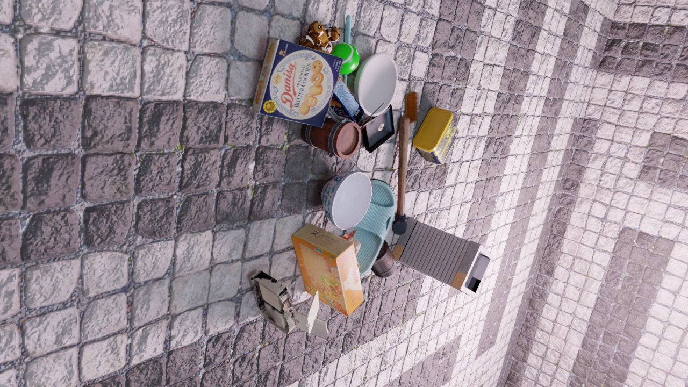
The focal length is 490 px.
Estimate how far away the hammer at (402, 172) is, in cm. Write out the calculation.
Edge pixels: (403, 115), (399, 235)
Actual size across the line of sight ≈ 33.6 cm
Size in the image = √((403 − 399)² + (235 − 115)²) = 120 px
Distance = focal length × actual size ÷ size in the image = 490 × 33.6 ÷ 120 = 137.2 cm
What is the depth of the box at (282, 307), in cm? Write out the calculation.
Edge pixels: (252, 276), (326, 338)
Actual size across the line of sight ≈ 21.4 cm
Size in the image = √((326 − 252)² + (338 − 276)²) = 97 px
Distance = focal length × actual size ÷ size in the image = 490 × 21.4 ÷ 97 = 108.1 cm
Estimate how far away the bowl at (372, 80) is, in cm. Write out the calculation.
Edge pixels: (383, 52), (368, 116)
Actual size across the line of sight ≈ 15.6 cm
Size in the image = √((383 − 368)² + (116 − 52)²) = 66 px
Distance = focal length × actual size ÷ size in the image = 490 × 15.6 ÷ 66 = 115.8 cm
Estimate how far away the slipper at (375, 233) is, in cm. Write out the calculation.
Edge pixels: (389, 186), (359, 273)
Actual size across the line of sight ≈ 24.2 cm
Size in the image = √((389 − 359)² + (273 − 186)²) = 92 px
Distance = focal length × actual size ÷ size in the image = 490 × 24.2 ÷ 92 = 128.9 cm
